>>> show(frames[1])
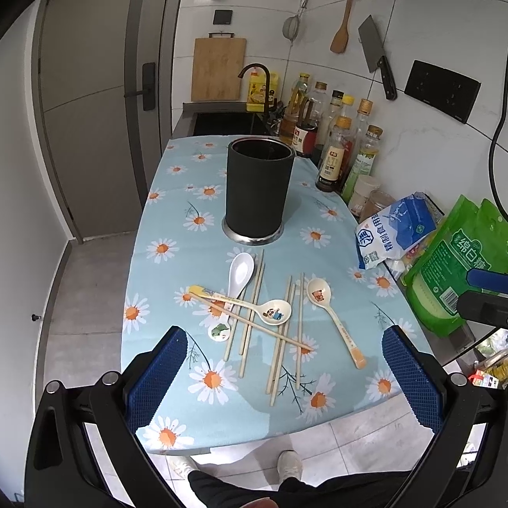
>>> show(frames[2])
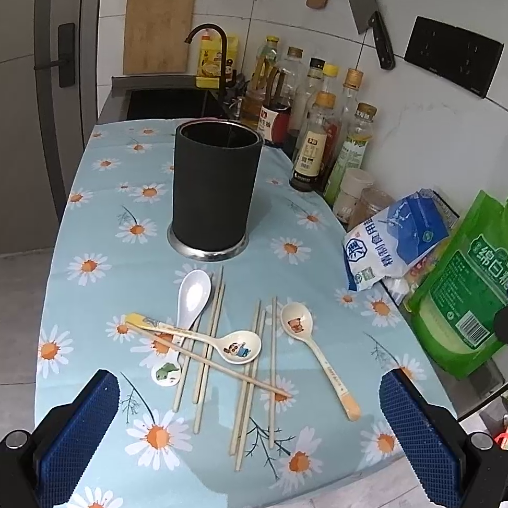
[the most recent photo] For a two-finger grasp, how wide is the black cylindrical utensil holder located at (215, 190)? 0.10 metres.
